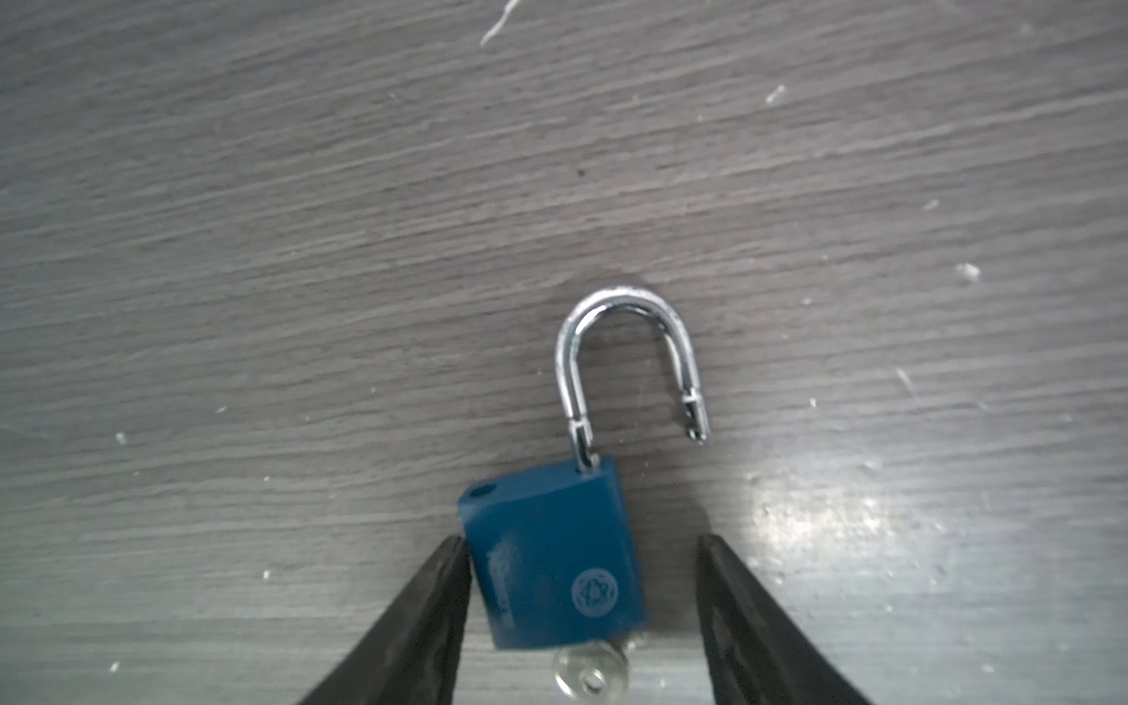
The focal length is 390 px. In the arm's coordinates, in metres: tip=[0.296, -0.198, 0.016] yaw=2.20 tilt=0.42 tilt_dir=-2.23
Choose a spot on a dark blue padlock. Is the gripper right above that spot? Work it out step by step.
Dark blue padlock: at (546, 524)
Where the gripper would land: (574, 565)
Error right in the picture ~ -0.005 m
Error up in the picture ~ 0.012 m
Picture right, in the arm's axes = (cos(yaw), sin(yaw)) = (cos(2.20), sin(2.20)) = (-0.589, 0.808)
Picture up, in the arm's axes = (-sin(yaw), cos(yaw)) = (-0.808, -0.589)
Move = error right * picture right + error up * picture up = -0.005 * (-0.589, 0.808) + 0.012 * (-0.808, -0.589) = (-0.007, -0.011) m
New position = tip + move = (0.296, -0.198) + (-0.007, -0.011) = (0.289, -0.209) m
Length of the move = sqrt((-0.007)**2 + (-0.011)**2) = 0.013 m
Lined up (within 0.02 m)? 0.013 < 0.02, so yes
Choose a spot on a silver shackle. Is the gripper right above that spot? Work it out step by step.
Silver shackle: at (632, 299)
Where the gripper would land: (574, 565)
Error right in the picture ~ 0.014 m
Error up in the picture ~ 0.059 m
Picture right, in the arm's axes = (cos(yaw), sin(yaw)) = (cos(2.20), sin(2.20)) = (-0.589, 0.808)
Picture up, in the arm's axes = (-sin(yaw), cos(yaw)) = (-0.808, -0.589)
Move = error right * picture right + error up * picture up = 0.014 * (-0.589, 0.808) + 0.059 * (-0.808, -0.589) = (-0.056, -0.023) m
New position = tip + move = (0.296, -0.198) + (-0.056, -0.023) = (0.240, -0.221) m
Length of the move = sqrt((-0.056)**2 + (-0.023)**2) = 0.061 m
Lined up (within 0.02 m)? 0.061 >= 0.02, so no
